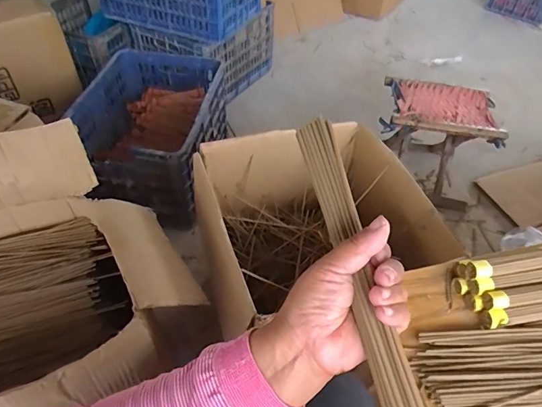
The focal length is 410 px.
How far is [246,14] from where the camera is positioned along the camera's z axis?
1417 mm

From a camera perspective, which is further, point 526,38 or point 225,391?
point 526,38

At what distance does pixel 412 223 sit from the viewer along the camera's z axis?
2.362 ft

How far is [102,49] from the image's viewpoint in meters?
1.406

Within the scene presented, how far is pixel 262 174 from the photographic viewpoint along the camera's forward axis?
900mm

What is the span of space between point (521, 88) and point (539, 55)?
34.9 cm

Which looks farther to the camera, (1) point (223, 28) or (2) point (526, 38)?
(2) point (526, 38)

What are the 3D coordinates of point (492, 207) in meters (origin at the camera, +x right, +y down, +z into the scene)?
(0.690, 0.015, 1.254)

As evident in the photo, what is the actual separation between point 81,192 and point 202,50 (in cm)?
80.3

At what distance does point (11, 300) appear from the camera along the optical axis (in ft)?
2.104

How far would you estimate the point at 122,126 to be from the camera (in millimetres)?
1249

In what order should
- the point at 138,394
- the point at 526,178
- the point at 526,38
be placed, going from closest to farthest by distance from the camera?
the point at 138,394
the point at 526,178
the point at 526,38

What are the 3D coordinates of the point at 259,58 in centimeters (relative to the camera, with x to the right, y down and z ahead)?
(-4.3, -56.3, 163.7)

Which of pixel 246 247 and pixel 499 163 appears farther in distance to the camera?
pixel 499 163

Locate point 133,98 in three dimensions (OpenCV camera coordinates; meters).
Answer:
(-0.431, -0.327, 1.321)

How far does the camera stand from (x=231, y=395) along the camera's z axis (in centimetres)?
27.7

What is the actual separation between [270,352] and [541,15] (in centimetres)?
257.1

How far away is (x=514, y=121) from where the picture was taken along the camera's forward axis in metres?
1.561

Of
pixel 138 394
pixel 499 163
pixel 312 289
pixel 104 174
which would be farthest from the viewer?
pixel 499 163

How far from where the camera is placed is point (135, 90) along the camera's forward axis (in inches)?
51.93

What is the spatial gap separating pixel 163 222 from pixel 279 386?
0.923 m

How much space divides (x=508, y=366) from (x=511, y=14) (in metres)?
2.345

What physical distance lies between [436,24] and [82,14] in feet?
5.303
